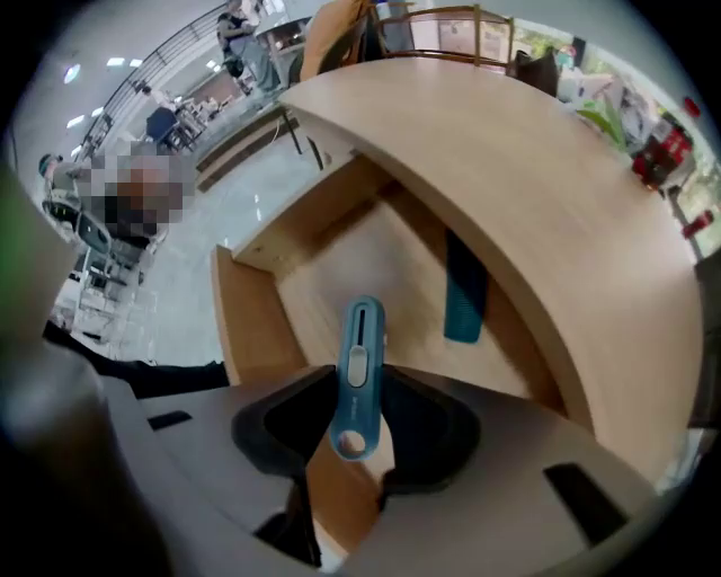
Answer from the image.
the blue utility knife at (357, 372) observed depth:
100 millimetres
the point at (377, 159) observed depth:
110 millimetres
the drawer at (252, 326) observed depth:
147 millimetres
the point at (483, 353) observed depth:
136 millimetres
the point at (330, 232) observed depth:
215 millimetres
the point at (216, 224) observed depth:
1064 millimetres
